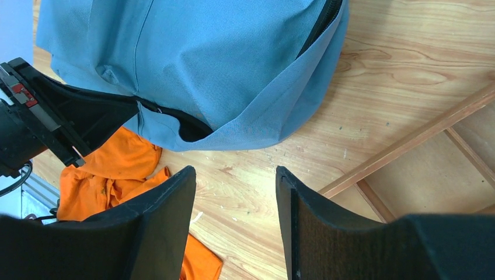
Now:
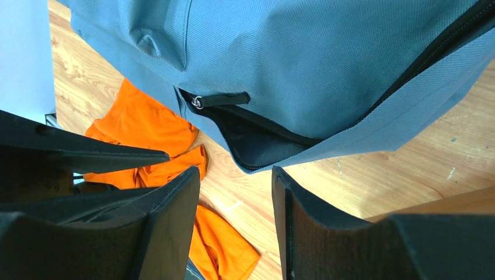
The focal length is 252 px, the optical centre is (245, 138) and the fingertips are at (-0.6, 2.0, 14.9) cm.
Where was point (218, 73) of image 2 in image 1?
[160, 93]
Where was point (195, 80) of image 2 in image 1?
[148, 98]
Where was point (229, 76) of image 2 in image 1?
[168, 95]
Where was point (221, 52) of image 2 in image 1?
[158, 78]
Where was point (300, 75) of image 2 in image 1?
[208, 92]
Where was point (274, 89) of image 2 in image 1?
[195, 101]
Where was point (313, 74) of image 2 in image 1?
[215, 91]
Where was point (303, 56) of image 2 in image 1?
[208, 79]
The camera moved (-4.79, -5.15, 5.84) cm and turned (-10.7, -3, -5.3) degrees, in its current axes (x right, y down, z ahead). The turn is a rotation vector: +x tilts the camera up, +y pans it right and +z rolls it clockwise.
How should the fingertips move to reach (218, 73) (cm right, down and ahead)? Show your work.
Same point in image 1: (160, 93)
Lens distortion: small
Without the rotation = (160, 93) rotated by (10.7, 3, 5.3) degrees = (177, 36)
Shift in x = 177 − 218 = -41 px
Pixels from centre = 177 − 245 = -68 px
Depth = (focal length × move right − pixels from centre × move ahead) / shift = (252 × (-4.79) − (-68) × 5.84) / (-41) = (-1207.08 − (-397.12)) / (-41) = -809.96 / (-41) = 19.8 cm
Right of the camera = (x − centre x) × depth / focal length = (218 − 245) × 19.8 / 252 = -2.1 cm
Down from the camera = (y − centre y) × depth / focal length = (73 − 138) × 19.8 / 252 = -5.1 cm
Offset = (right, down, depth) − fingertips = (-2.1, -5.1, 19.8) − (-0.6, 2.0, 14.9) = (-1.5, -7.1, 4.9) cm
Would closing now pinch that exact spot? no
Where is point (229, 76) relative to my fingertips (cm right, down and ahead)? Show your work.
Same point in image 1: (168, 95)
Lens distortion: small
Without the rotation = (168, 95) rotated by (10.7, 3, 5.3) degrees = (185, 39)
Shift in x = 185 − 229 = -44 px
Pixels from centre = 185 − 245 = -60 px
Depth = (focal length × move right − pixels from centre × move ahead) / shift = (252 × (-4.79) − (-60) × 5.84) / (-44) = (-1207.08 − (-350.4)) / (-44) = -856.68 / (-44) = 19.5 cm
Right of the camera = (x − centre x) × depth / focal length = (229 − 245) × 19.5 / 252 = -1.2 cm
Down from the camera = (y − centre y) × depth / focal length = (76 − 138) × 19.5 / 252 = -4.8 cm
Offset = (right, down, depth) − fingertips = (-1.2, -4.8, 19.5) − (-0.6, 2.0, 14.9) = (-0.6, -6.8, 4.6) cm
Would closing now pinch that exact spot? no
